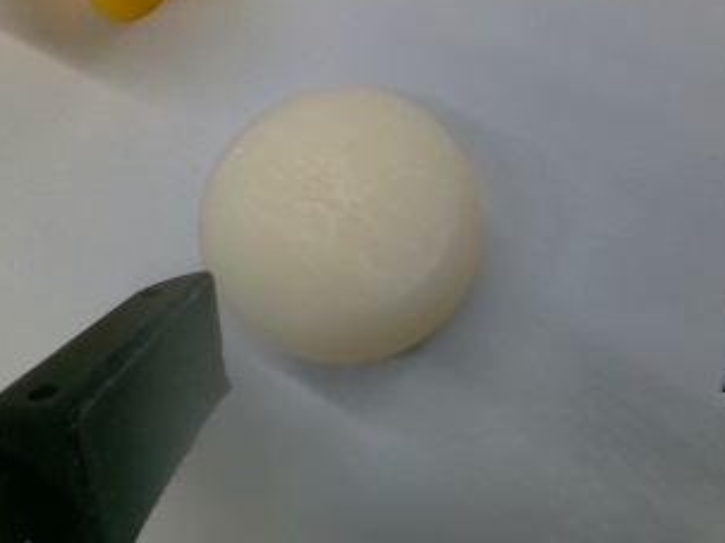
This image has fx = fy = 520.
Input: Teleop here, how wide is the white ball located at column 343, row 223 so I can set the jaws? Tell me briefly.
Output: 6.4 centimetres
